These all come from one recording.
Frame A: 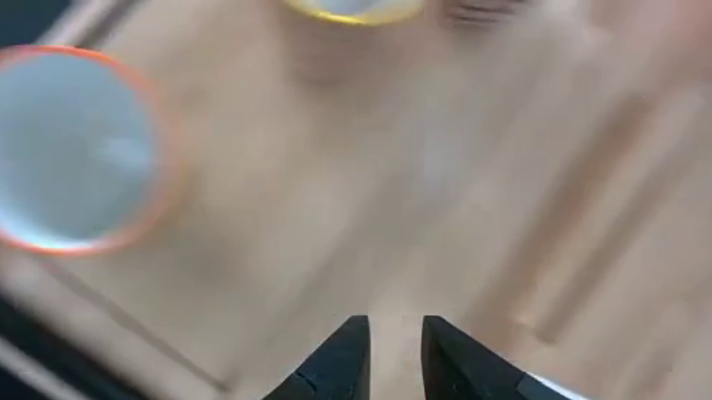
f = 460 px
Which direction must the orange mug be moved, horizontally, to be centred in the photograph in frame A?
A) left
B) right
B)
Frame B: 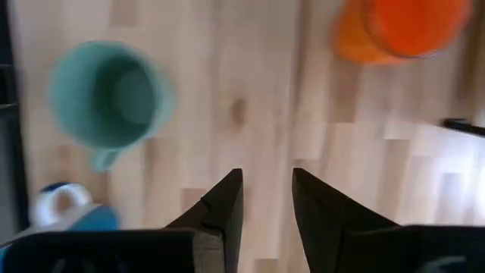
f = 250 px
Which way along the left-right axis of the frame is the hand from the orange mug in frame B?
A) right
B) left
B)
